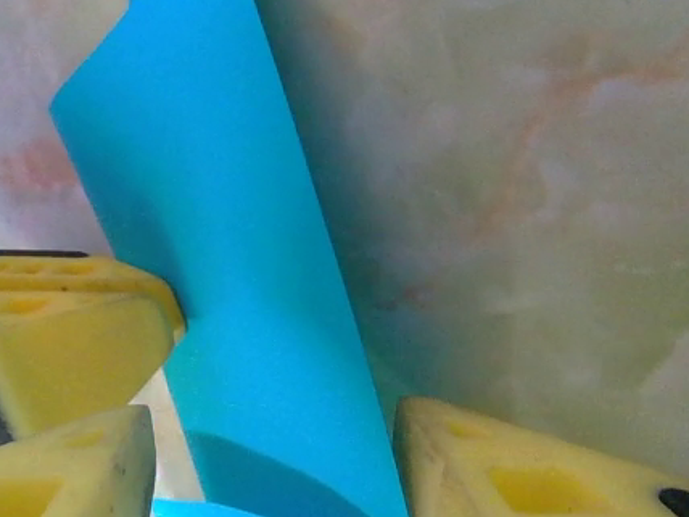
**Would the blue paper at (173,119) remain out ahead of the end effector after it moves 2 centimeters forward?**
yes

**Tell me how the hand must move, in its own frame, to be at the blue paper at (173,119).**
0.8 inches left, then 1.2 inches up, then 2.1 inches forward

